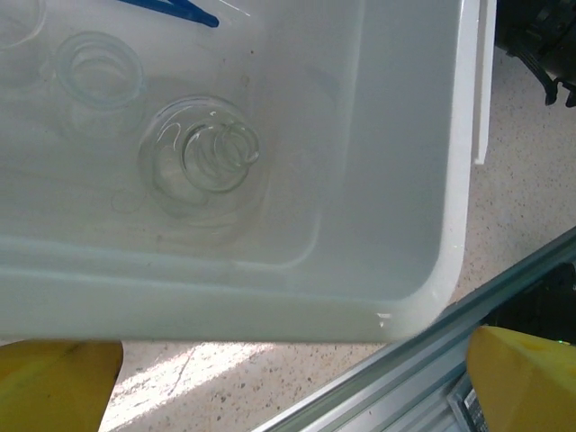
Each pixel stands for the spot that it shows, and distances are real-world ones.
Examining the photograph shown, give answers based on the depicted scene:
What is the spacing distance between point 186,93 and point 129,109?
42 mm

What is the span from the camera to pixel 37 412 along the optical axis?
65mm

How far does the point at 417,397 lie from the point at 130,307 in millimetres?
347

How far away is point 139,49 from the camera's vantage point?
0.772ft

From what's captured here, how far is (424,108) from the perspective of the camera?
14.0 centimetres

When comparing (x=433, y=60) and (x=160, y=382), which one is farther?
(x=160, y=382)

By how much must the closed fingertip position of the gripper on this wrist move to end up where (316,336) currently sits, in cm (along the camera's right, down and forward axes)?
(0.6, -0.2, 0.1)

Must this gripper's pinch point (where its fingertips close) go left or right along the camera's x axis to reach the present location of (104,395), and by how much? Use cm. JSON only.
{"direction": "left", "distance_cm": 4.7}

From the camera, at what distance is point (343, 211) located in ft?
0.572

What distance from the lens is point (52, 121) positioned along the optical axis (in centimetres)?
21.0

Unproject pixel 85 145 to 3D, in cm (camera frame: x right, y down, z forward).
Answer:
(-12.7, -4.4, 21.8)

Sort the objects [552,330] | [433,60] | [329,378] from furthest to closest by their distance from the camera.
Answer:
[552,330]
[329,378]
[433,60]

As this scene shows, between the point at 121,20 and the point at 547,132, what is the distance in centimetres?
54.4

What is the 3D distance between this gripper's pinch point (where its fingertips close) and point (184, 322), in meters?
0.030

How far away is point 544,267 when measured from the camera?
1.520 ft

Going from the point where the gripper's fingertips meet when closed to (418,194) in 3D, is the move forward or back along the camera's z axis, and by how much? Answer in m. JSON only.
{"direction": "forward", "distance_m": 0.041}

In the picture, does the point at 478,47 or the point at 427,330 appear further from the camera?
the point at 427,330

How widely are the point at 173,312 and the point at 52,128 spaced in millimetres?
192

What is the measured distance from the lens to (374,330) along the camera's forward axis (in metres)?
0.102

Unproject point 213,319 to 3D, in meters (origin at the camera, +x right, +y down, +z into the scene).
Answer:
(-0.017, 0.024, 0.081)

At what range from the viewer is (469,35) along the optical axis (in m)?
0.131

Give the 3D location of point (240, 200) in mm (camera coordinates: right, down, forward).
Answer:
(-36, -12, 265)

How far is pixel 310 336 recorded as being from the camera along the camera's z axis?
9.3cm

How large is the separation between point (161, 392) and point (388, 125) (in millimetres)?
217

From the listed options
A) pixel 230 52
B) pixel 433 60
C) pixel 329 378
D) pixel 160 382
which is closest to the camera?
pixel 433 60

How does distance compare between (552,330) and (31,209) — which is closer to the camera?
(31,209)

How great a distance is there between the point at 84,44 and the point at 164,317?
21.9 cm
